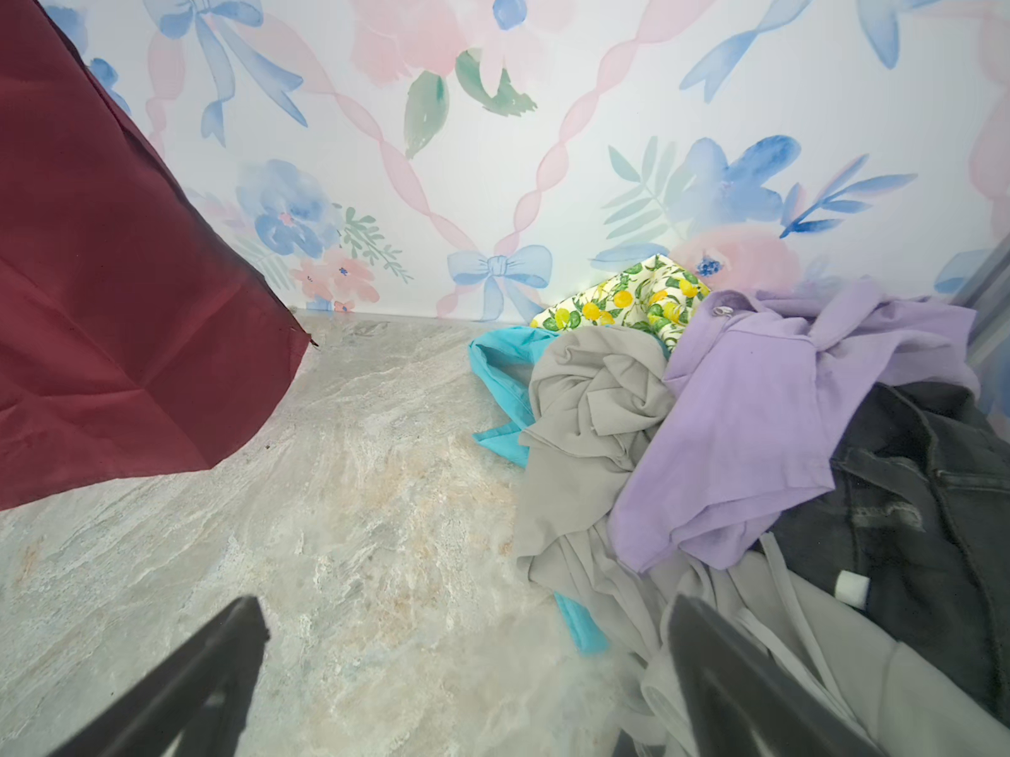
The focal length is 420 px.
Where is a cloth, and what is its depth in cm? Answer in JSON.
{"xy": [774, 369], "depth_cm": 30.3}
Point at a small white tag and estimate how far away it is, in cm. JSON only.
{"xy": [849, 592], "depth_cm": 26.7}
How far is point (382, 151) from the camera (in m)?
0.498
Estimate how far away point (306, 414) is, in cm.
54.9
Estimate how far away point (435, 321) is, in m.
0.644
